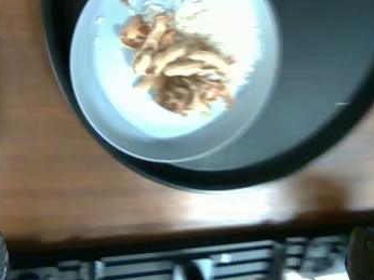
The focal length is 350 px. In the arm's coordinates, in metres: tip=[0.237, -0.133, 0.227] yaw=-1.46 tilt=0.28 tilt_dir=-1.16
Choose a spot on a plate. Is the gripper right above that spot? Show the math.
Plate: pixel (104, 58)
Where the gripper would land: (108, 68)
Error right in the image ≈ -0.003 m
Error up in the image ≈ 0.008 m
Image right, in the arm's axes = (cos(yaw), sin(yaw)) = (cos(-1.46), sin(-1.46)) = (0.111, -0.994)
Image up, in the arm's axes = (-sin(yaw), cos(yaw)) = (0.994, 0.111)
Move = error right · image right + error up · image up = -0.003 · (0.111, -0.994) + 0.008 · (0.994, 0.111) = (0.008, 0.004) m
Goal = tip + move = (0.237, -0.133) + (0.008, 0.004) = (0.245, -0.129) m
Length of the move = √(0.008² + 0.004²) = 0.009 m
Lined up (within 0.02 m)? 0.009 < 0.02, so yes
